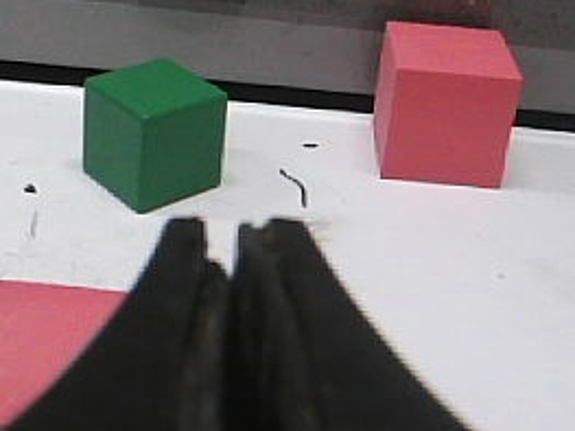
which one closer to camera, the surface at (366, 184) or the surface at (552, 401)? surface at (552, 401)
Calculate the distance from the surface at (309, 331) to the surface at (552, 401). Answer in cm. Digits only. 33.4
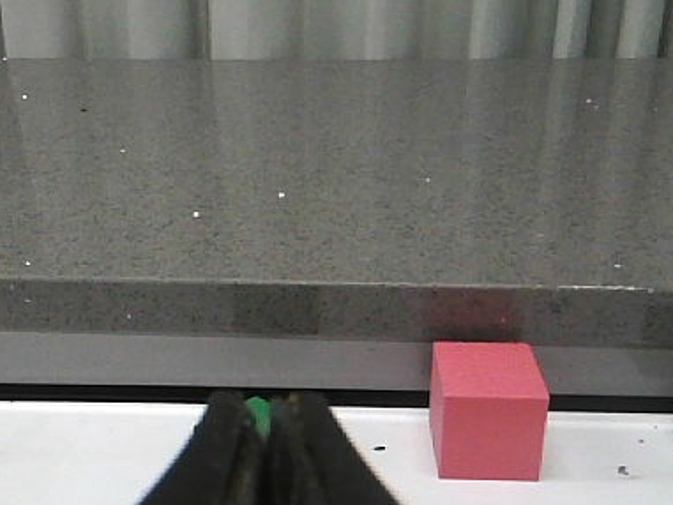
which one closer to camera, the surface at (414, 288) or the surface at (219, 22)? surface at (414, 288)
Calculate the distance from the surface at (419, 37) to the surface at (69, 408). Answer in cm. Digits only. 75.6
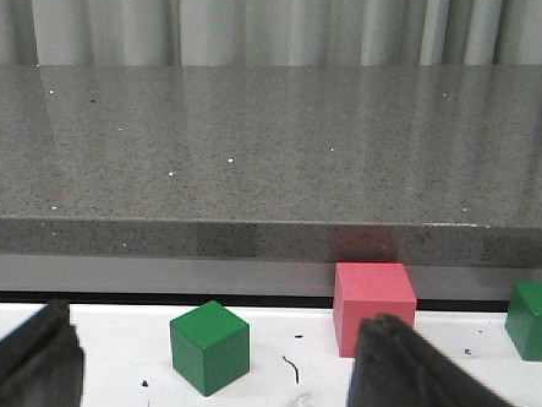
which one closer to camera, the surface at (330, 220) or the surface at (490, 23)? surface at (330, 220)
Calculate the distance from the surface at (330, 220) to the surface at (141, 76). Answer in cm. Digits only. 62.0
